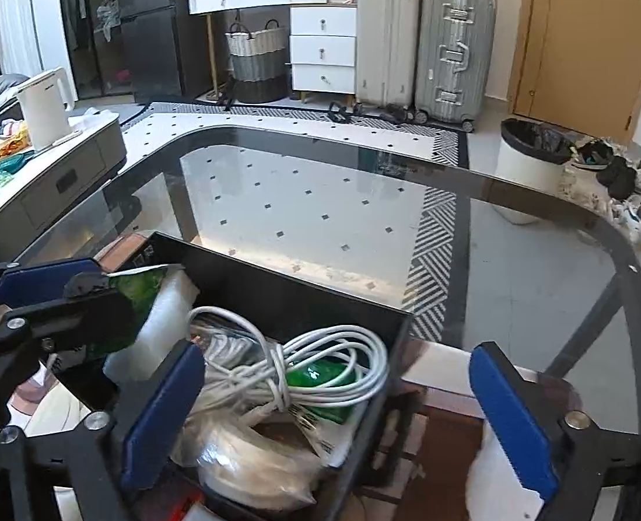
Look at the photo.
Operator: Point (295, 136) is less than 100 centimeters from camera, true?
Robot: yes
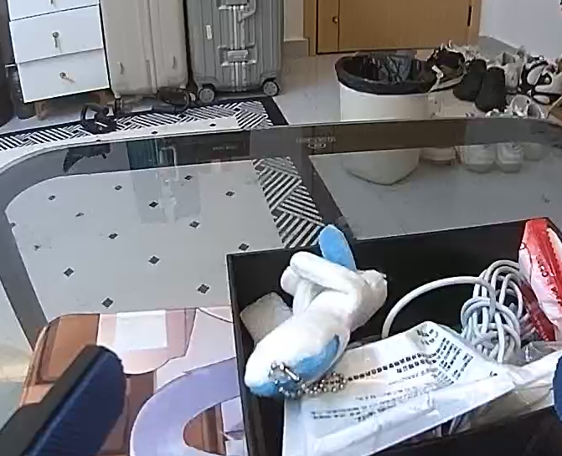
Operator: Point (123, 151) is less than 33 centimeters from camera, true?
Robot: no
